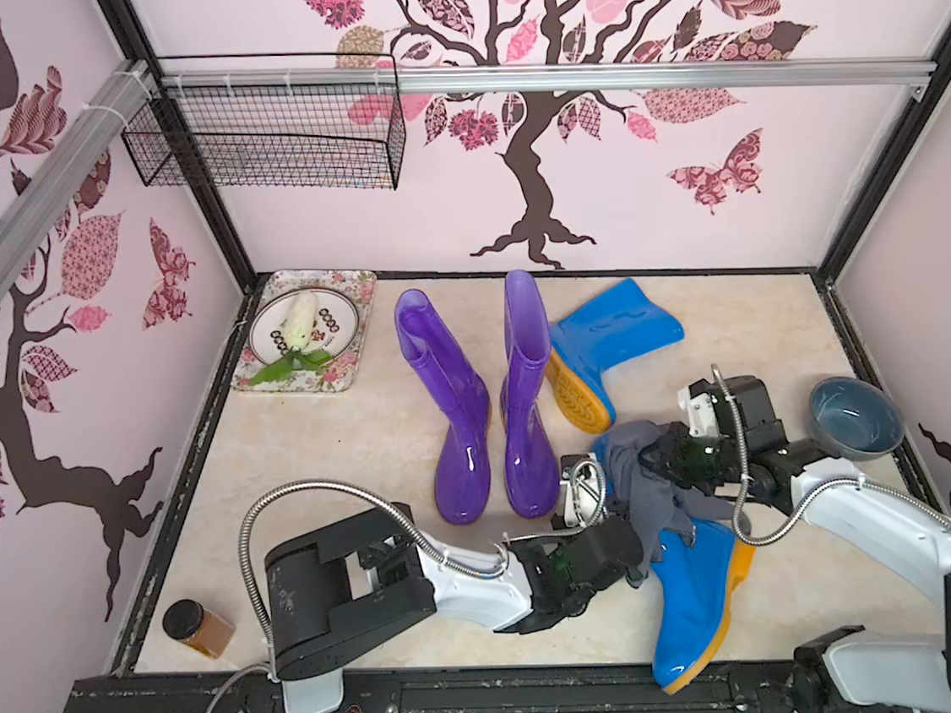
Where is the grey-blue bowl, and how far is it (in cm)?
(853, 421), 100.4 cm
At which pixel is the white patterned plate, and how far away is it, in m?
(338, 318), 1.149 m
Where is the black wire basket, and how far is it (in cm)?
(252, 139), 123.4 cm
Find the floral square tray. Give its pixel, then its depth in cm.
(310, 330), 110.0 cm
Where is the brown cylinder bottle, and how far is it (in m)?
(198, 628), 0.731 m
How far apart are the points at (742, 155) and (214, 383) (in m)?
1.051
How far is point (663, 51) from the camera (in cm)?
94.4
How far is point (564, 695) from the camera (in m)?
0.774
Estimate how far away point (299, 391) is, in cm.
105.0
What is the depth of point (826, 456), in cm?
63.0
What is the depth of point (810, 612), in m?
0.827
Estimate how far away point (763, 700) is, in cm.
74.8
